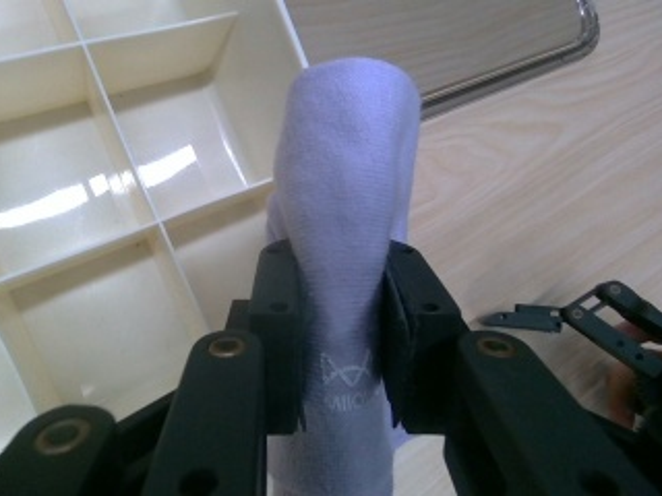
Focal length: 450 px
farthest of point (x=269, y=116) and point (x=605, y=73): Point (x=605, y=73)
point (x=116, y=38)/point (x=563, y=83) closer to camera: Point (x=116, y=38)
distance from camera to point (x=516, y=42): 31.3 cm
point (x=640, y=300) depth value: 24.2 cm
